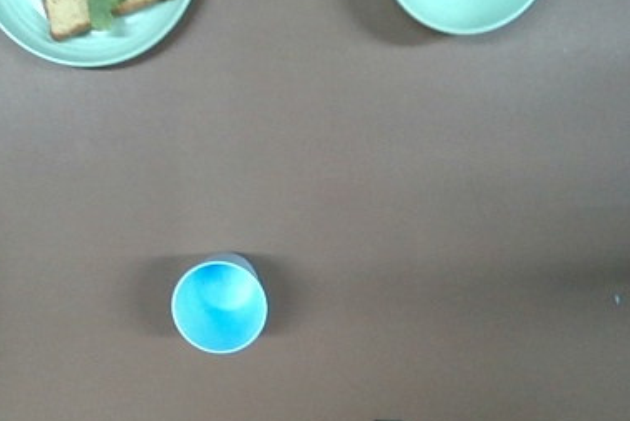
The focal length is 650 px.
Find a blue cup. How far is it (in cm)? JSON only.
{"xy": [220, 308], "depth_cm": 59.0}
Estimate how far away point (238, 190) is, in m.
0.590
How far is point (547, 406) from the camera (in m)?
0.610
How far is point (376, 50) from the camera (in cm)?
56.8
